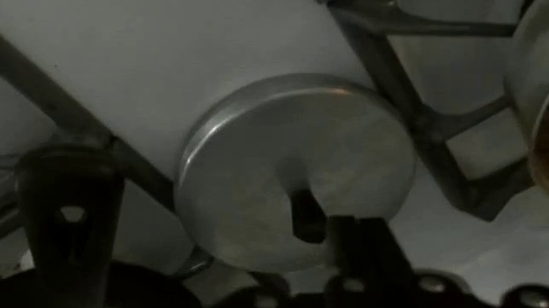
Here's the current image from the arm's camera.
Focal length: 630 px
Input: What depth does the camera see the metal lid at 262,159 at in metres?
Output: 0.373
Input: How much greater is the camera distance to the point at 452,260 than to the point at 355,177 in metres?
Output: 0.126
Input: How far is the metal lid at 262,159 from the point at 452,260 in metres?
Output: 0.229
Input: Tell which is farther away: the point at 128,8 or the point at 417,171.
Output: point at 417,171
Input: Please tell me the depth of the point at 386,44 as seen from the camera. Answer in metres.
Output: 0.359
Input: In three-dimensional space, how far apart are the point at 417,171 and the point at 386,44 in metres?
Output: 0.113
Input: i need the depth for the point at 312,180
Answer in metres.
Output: 0.389
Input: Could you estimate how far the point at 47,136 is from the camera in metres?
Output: 0.376
